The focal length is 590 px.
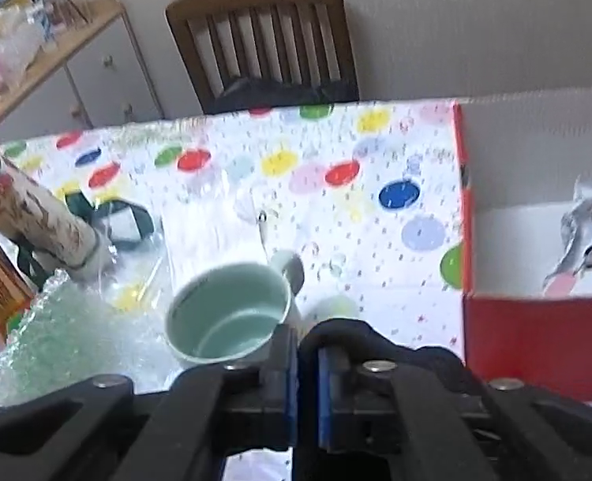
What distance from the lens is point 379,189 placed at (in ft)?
1.738

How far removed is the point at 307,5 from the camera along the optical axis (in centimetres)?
117.3

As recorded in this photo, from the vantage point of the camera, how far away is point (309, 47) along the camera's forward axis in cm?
124.6

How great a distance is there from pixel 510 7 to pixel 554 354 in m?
1.065

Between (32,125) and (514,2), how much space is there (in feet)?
3.321

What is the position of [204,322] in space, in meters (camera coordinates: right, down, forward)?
(-0.063, 0.056, 0.396)

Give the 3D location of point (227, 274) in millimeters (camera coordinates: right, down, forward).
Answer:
(-45, 23, 389)

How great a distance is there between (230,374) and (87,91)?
1199 millimetres

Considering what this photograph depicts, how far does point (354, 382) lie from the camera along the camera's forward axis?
11.2 cm

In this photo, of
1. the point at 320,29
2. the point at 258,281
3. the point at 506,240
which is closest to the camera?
the point at 258,281

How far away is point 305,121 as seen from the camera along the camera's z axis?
2.179 ft

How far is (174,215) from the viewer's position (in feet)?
1.643

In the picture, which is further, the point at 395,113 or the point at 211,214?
the point at 395,113

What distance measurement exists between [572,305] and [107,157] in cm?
61.1

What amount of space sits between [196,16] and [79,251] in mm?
914

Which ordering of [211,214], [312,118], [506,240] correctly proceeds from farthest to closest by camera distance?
[312,118]
[211,214]
[506,240]

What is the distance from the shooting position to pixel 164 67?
4.594 feet

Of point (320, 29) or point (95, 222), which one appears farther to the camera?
point (320, 29)

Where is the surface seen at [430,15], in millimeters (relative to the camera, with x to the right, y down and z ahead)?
(291, -486, 1185)

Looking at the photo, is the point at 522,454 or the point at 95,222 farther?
the point at 95,222

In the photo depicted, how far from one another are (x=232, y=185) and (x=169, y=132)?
0.182 metres

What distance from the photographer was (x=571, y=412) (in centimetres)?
8.7

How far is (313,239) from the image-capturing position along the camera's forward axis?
19.78 inches
